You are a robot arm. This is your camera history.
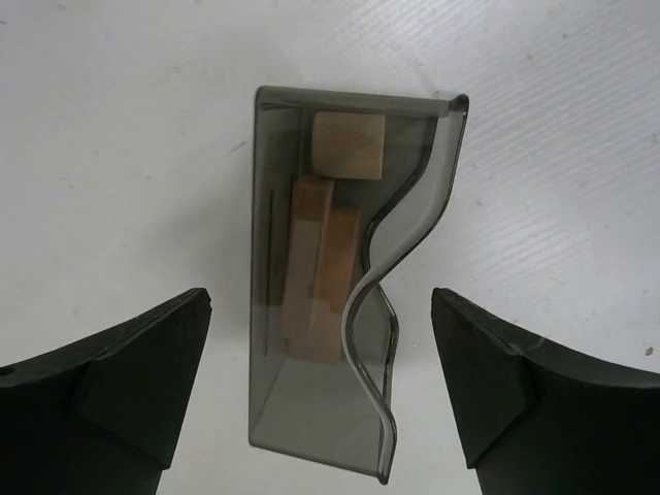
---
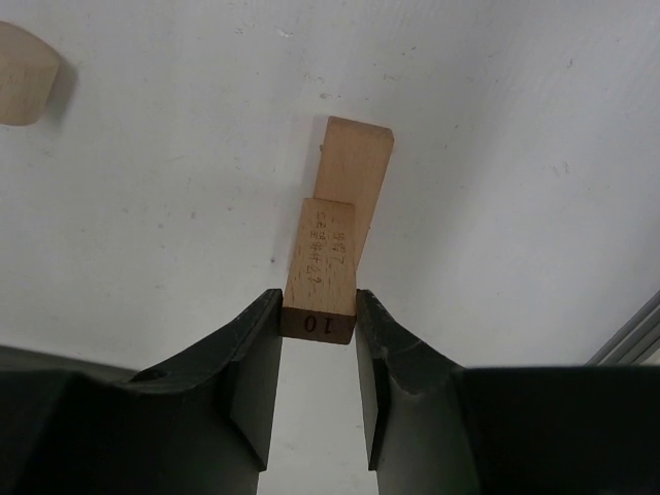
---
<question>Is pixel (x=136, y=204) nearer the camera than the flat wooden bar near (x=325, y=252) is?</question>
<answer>Nope</answer>
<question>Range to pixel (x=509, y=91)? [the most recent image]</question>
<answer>Roughly 17.2 centimetres</answer>
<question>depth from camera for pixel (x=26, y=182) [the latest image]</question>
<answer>Roughly 20.3 centimetres</answer>
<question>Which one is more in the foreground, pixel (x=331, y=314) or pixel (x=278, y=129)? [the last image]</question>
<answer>Pixel (x=331, y=314)</answer>
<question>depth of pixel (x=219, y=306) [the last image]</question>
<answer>Roughly 24.6 centimetres</answer>
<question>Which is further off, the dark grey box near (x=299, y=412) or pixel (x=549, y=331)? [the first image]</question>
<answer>The dark grey box near (x=299, y=412)</answer>
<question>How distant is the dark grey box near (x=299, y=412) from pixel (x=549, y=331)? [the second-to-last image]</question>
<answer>Roughly 16.0 centimetres</answer>
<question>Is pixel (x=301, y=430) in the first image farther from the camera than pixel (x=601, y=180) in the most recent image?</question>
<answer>Yep</answer>
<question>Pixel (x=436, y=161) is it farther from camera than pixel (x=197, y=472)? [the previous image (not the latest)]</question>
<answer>Nope</answer>
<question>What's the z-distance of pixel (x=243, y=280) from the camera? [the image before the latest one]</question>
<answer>Roughly 22.9 centimetres</answer>
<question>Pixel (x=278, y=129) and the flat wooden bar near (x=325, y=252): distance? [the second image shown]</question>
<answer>Roughly 6.9 centimetres</answer>
